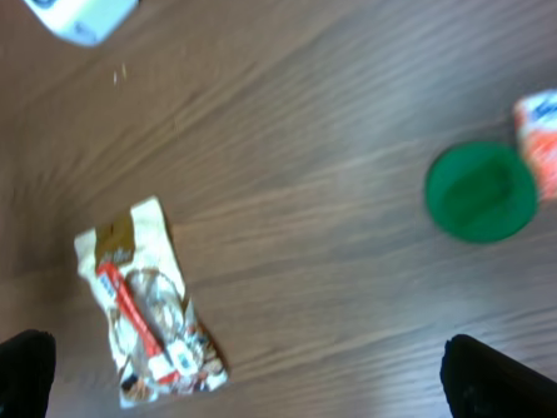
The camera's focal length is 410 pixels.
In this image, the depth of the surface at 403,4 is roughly 0.334 m.
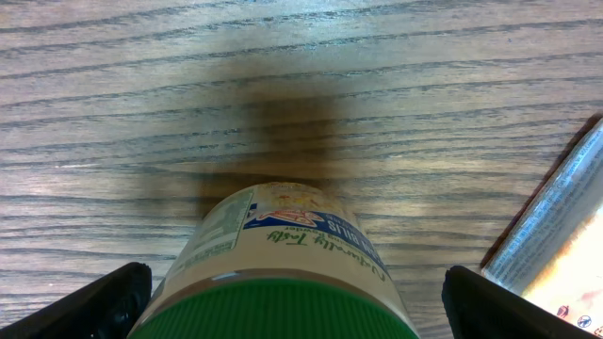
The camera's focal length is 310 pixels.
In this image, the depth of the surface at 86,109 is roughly 0.105 m.
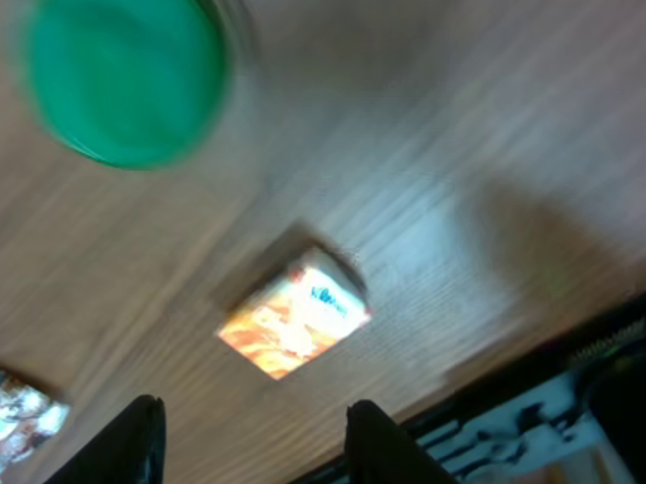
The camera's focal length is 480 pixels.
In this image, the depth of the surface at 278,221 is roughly 0.271 m.
